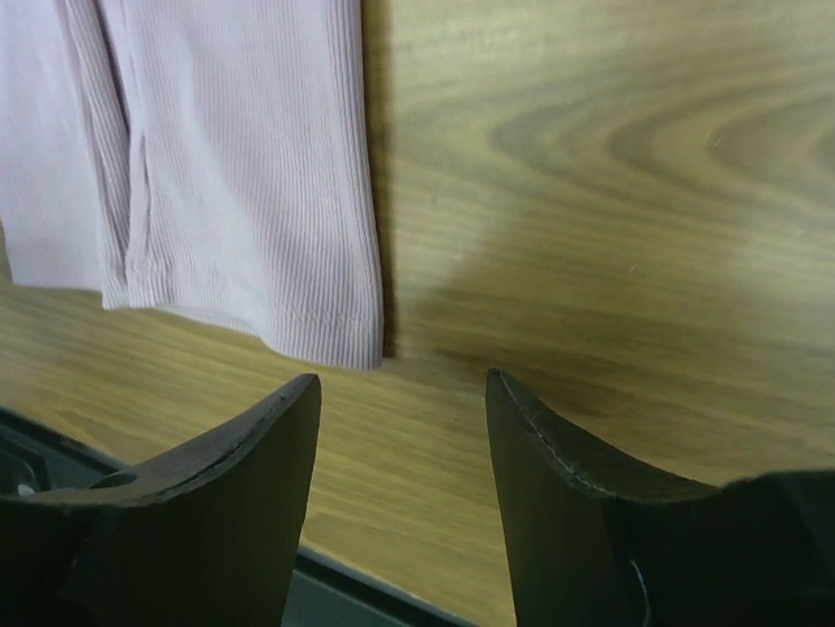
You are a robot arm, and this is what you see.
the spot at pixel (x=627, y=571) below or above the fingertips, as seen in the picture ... below
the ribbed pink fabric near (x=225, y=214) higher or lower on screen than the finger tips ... higher
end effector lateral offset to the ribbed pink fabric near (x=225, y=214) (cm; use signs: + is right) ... -6.2
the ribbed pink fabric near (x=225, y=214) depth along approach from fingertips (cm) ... 6.2
